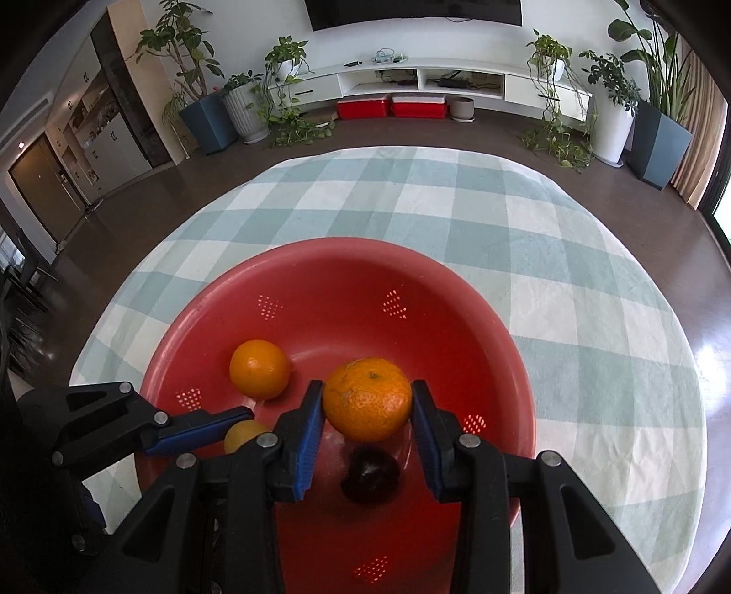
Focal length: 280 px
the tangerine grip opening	1.4 inches
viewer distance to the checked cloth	6.7 inches
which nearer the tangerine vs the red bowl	the tangerine
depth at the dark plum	4.4 inches
